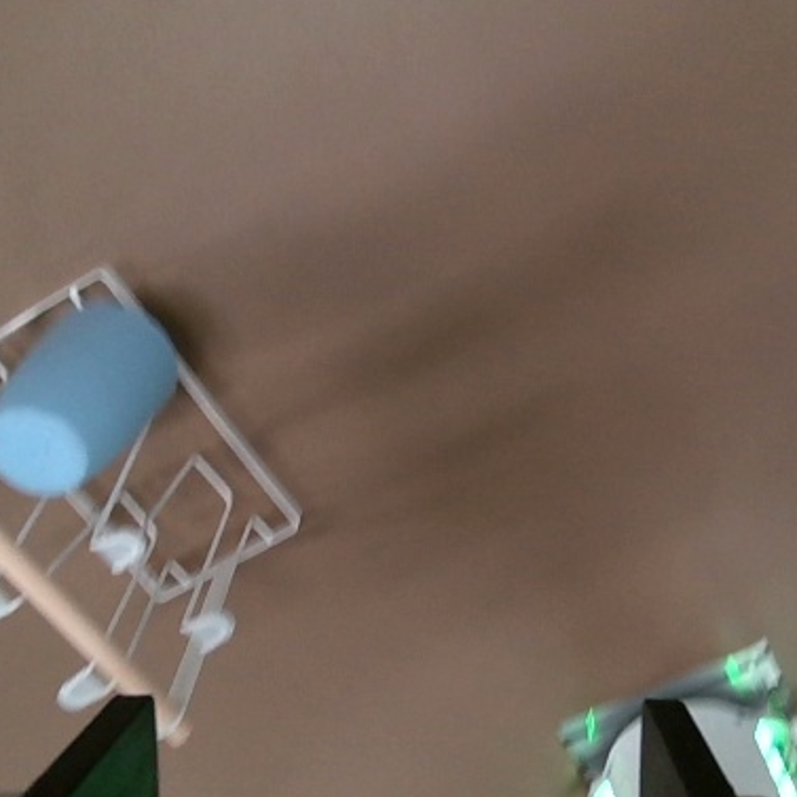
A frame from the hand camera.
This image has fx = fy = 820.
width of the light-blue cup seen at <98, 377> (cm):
7.4
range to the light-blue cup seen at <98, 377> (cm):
45.3
